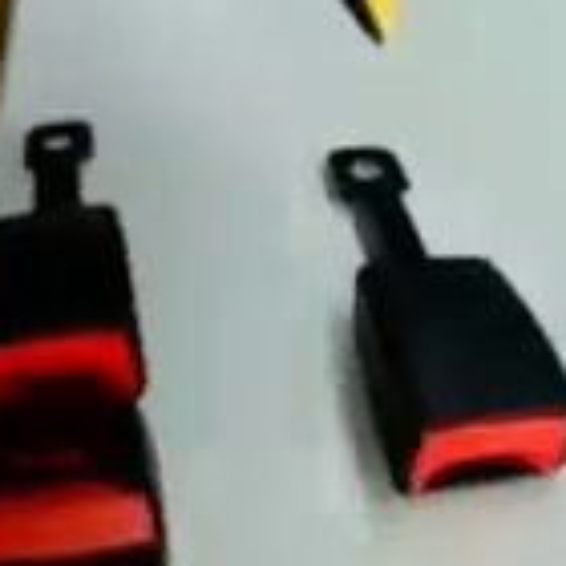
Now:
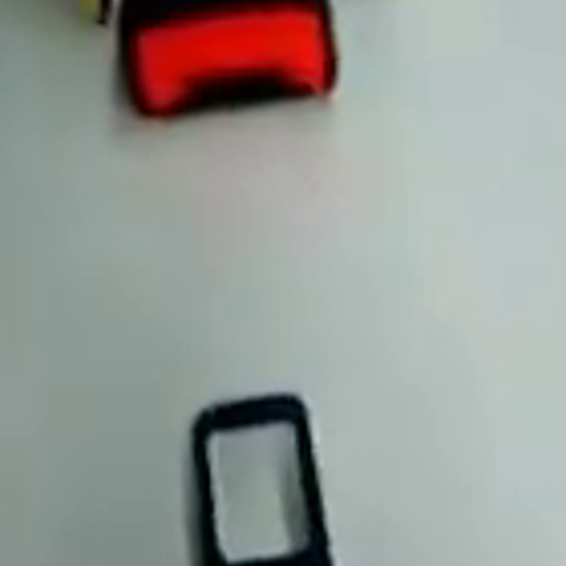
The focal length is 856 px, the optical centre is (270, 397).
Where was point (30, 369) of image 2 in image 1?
out of view
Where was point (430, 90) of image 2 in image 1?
out of view
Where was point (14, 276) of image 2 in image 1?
out of view
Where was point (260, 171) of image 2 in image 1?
[508, 551]
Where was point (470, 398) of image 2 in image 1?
out of view
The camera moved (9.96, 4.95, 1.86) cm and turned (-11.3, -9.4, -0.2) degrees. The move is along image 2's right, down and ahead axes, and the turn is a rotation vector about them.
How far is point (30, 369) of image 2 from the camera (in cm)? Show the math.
In image 1: out of view, so can't triangulate
Depth ≈ 16.9 cm
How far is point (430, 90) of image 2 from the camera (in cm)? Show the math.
In image 1: out of view, so can't triangulate
Depth ≈ 19.6 cm
